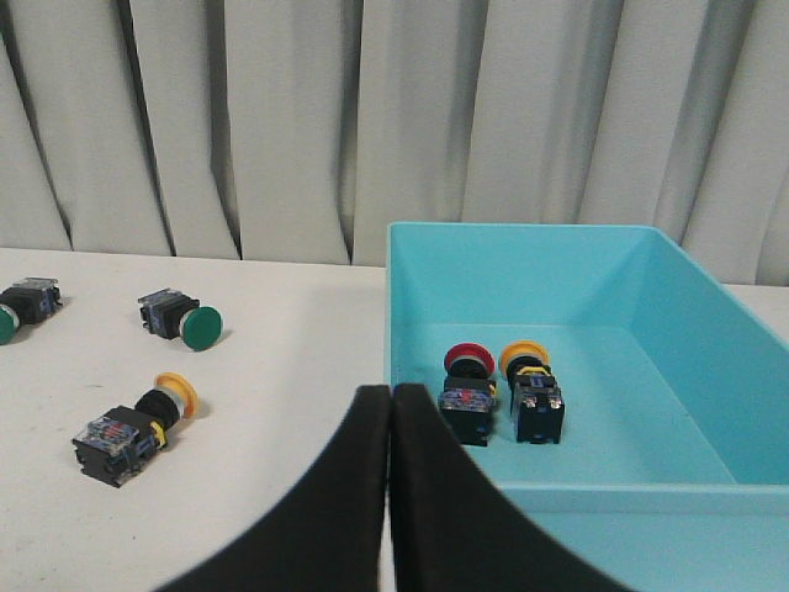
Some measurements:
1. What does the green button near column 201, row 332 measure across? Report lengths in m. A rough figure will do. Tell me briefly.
It measures about 0.03 metres.
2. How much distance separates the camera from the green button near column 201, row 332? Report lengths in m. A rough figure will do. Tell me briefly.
About 0.53 metres from the camera.
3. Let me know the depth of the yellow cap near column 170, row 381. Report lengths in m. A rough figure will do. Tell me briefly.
It's roughly 0.44 metres from the lens.
